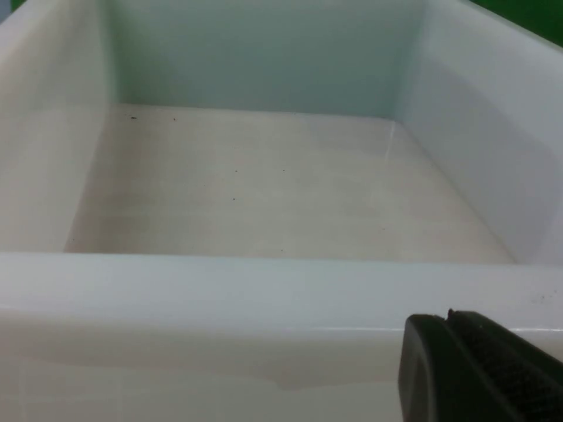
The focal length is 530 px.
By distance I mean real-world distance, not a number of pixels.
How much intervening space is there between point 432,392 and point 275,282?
5.3 centimetres

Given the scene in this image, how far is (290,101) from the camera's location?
60.8cm

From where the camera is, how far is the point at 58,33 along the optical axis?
1.199ft

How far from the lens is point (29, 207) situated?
28.9 centimetres

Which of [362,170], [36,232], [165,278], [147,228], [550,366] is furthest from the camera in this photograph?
[362,170]

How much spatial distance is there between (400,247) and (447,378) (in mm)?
333

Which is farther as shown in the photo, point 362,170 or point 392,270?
point 362,170

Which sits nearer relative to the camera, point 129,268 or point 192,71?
point 129,268

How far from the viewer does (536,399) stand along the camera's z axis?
0.091 m

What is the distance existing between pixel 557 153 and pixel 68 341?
1.147ft

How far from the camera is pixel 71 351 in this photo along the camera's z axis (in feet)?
0.416

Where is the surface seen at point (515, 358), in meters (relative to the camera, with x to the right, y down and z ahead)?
(0.042, 0.027, 0.099)

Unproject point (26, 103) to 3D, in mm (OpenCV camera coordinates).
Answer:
(-144, -61, 291)

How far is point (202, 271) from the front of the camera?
0.459ft

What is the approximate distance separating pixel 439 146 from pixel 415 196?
0.069 metres

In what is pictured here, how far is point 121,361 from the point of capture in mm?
129

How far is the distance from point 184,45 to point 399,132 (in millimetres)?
258

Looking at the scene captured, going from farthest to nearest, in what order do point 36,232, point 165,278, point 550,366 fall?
1. point 36,232
2. point 165,278
3. point 550,366

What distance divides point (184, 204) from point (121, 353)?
1.010ft

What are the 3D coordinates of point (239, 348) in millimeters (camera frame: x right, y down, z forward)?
(-10, 33, 128)

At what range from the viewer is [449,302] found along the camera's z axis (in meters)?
0.142

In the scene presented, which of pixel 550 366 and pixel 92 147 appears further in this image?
pixel 92 147

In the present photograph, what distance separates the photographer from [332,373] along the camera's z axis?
0.437ft
